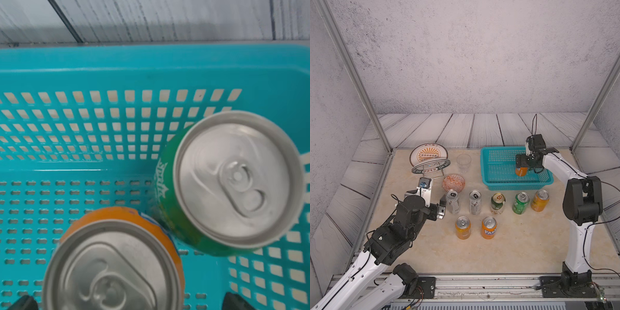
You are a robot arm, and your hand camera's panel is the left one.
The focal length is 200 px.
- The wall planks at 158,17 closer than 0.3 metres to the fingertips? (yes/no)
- yes
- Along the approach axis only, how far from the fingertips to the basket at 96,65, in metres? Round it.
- 0.07 metres along the approach axis.
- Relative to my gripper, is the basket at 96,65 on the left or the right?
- Confirmed: left.
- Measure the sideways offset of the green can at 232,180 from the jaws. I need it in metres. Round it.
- 0.04 metres to the right.
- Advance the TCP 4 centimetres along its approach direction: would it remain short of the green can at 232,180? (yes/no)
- no
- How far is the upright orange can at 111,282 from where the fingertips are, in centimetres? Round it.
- Estimated at 2 centimetres.
